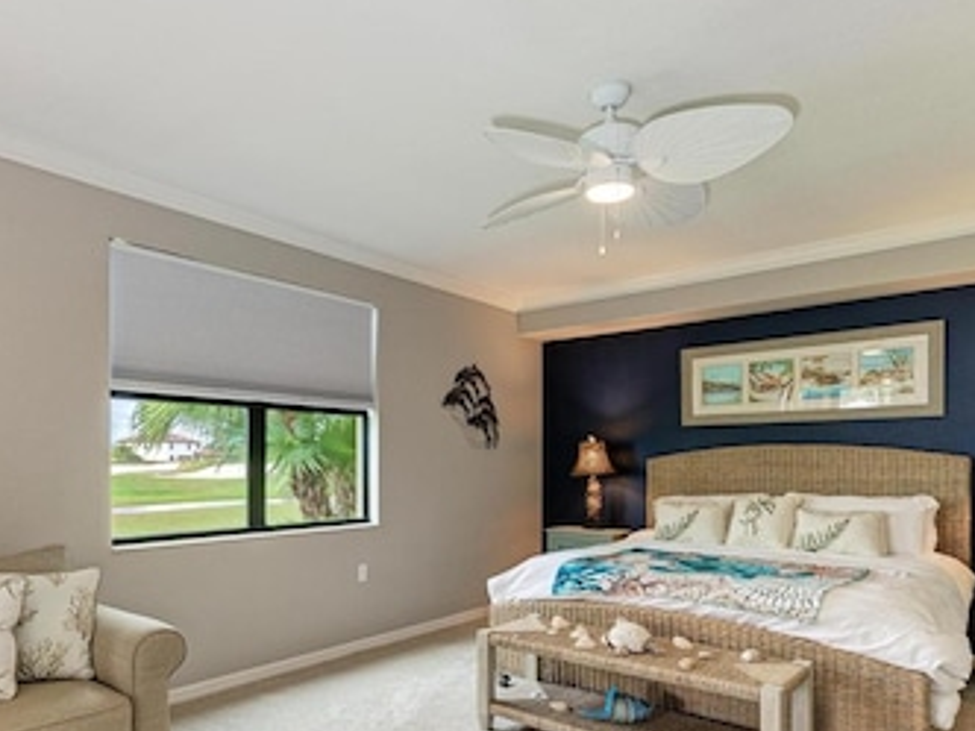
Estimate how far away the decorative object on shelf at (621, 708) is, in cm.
324.6
